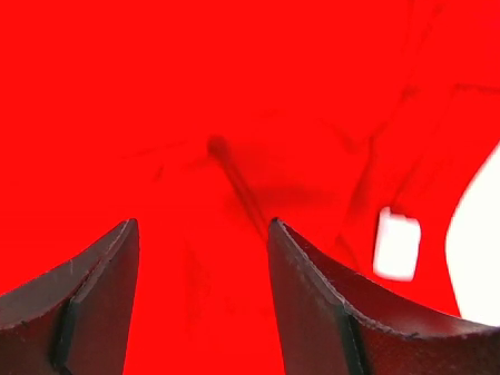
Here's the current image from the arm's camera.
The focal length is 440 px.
Is the red cloth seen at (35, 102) beyond where the jaws end up after a 20 cm advance along their pointing direction? Reply YES or NO.
NO
Do I correct left or right to get aligned with the red cloth?
left
